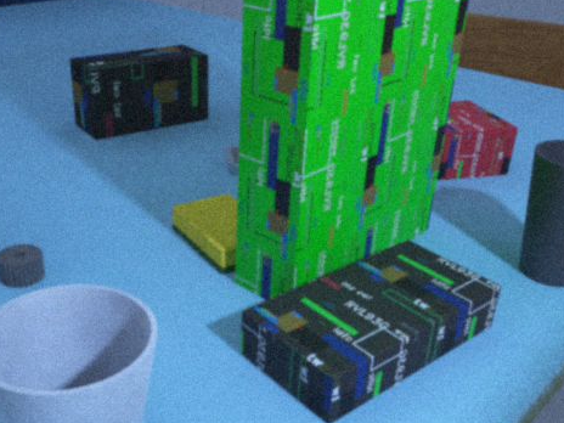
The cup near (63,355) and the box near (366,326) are 18.9 centimeters apart.
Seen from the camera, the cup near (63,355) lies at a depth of 38.3 centimeters.
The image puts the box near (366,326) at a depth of 43.9 centimeters.
